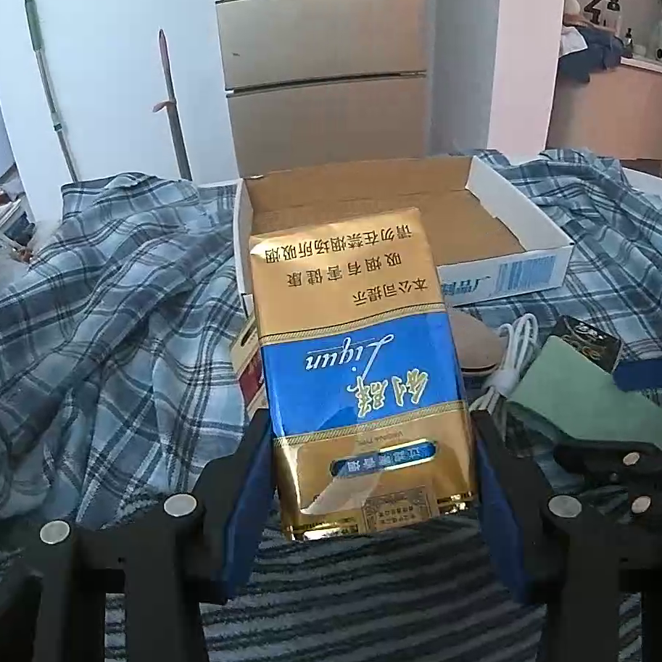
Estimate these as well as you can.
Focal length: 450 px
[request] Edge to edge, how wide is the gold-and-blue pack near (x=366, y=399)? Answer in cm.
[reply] approximately 4.8 centimeters
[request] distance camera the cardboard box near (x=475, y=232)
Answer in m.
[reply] approximately 0.397 meters
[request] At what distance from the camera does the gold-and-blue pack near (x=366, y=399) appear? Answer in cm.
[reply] approximately 10.8 centimeters
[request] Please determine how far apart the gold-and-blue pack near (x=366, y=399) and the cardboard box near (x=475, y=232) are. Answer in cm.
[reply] approximately 31.8 centimeters
